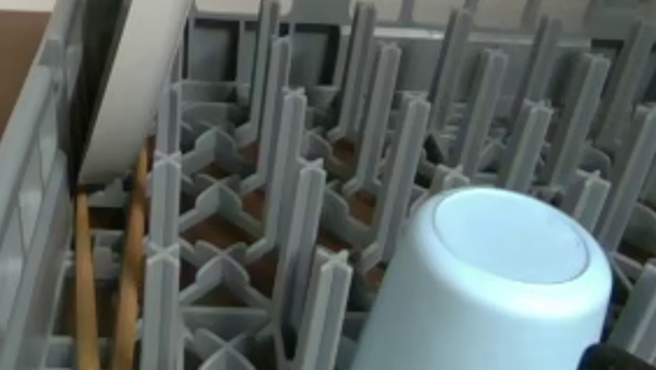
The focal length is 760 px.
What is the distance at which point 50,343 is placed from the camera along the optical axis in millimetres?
290

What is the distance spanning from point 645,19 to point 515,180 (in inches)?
6.20

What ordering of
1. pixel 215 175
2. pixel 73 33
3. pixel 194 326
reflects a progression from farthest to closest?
pixel 215 175 → pixel 73 33 → pixel 194 326

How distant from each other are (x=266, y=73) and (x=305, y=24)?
70 mm

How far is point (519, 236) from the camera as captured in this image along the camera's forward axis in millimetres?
238

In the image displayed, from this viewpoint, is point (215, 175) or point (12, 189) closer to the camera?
point (12, 189)

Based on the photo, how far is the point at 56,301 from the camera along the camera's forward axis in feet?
1.011

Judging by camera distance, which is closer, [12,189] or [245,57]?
[12,189]

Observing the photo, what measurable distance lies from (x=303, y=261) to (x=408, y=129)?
3.08 inches

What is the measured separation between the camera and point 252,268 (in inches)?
14.33

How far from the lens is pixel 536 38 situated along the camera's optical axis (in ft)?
1.509

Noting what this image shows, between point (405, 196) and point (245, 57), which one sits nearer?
point (405, 196)

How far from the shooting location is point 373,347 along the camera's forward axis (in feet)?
0.826

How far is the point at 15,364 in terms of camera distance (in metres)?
0.236

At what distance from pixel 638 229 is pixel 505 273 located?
0.229 metres

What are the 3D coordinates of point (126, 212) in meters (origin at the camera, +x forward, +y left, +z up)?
(0.372, 0.101, -0.014)

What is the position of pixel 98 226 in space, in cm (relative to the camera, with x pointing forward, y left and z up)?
(36.2, 11.2, -2.1)

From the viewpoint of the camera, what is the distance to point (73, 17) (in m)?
0.358

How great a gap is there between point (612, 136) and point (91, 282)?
1.094 ft

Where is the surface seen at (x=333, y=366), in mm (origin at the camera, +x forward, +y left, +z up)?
(290, 0, -66)

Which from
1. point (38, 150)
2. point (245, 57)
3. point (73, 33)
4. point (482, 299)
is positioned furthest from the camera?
point (245, 57)

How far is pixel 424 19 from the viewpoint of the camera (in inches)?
19.94

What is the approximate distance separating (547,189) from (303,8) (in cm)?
17.2
